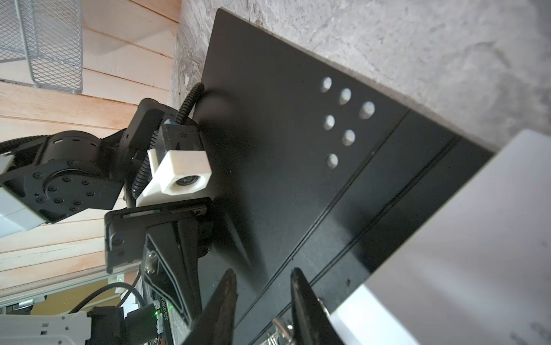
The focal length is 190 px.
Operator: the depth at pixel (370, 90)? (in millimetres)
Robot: 94 mm.
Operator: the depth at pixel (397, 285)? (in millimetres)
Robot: 84 mm.
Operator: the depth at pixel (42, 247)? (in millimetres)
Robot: 528 mm.
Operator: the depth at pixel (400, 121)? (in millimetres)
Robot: 84 mm.
